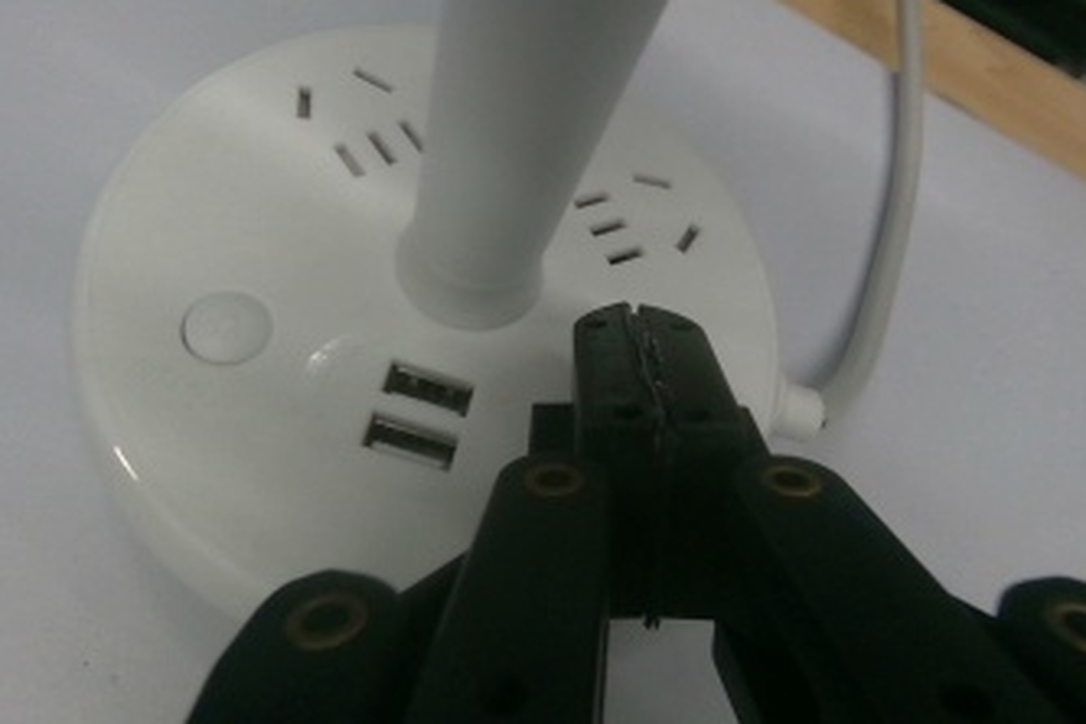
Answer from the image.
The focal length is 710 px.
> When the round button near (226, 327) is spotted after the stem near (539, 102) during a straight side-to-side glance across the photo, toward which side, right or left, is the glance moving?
left
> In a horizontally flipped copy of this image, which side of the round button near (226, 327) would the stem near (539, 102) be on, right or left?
left
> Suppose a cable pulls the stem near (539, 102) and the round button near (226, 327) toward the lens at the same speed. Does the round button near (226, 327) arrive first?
no
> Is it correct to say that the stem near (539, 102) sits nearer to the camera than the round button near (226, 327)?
yes
